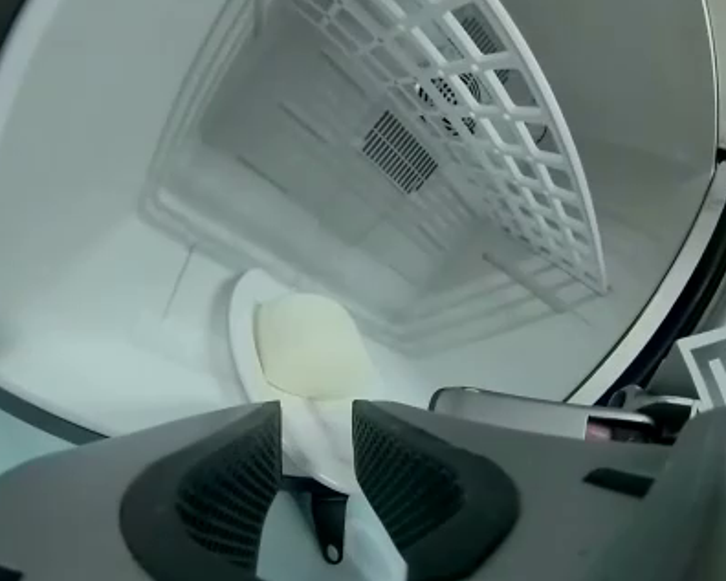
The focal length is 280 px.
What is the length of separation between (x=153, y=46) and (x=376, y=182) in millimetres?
235

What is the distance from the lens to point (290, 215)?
10.08 inches

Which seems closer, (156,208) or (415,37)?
(415,37)

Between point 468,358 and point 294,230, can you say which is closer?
point 294,230

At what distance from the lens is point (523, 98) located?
269 millimetres

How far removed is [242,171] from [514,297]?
0.311m

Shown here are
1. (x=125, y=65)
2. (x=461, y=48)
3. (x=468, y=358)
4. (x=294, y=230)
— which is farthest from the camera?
(x=468, y=358)

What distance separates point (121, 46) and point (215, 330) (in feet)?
0.448

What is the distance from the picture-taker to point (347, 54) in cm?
17.7

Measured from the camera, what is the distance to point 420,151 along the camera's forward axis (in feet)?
0.875

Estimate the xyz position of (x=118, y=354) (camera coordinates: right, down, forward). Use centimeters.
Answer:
(-9.9, 3.0, 8.8)

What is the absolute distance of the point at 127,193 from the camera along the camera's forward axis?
11.5 cm

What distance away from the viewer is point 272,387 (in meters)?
0.136

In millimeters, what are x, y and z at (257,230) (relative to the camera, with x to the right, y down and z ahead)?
(-101, -58, 249)

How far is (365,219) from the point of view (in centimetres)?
28.8

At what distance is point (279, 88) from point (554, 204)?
0.762 ft

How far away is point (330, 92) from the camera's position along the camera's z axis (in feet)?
0.672

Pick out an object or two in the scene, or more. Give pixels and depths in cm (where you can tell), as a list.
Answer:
- wire shelf (468,140)
- fridge (83,158): 5.6 cm
